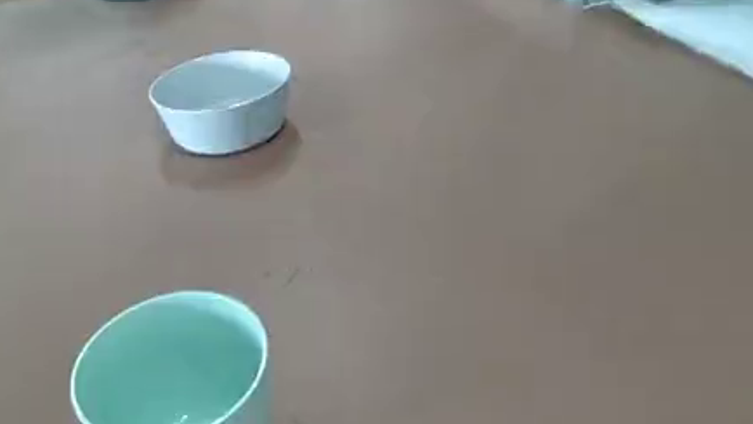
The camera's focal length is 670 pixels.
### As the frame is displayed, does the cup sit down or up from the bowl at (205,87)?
down

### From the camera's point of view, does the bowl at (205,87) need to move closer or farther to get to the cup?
closer

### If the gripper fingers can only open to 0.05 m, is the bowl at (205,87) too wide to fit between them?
yes

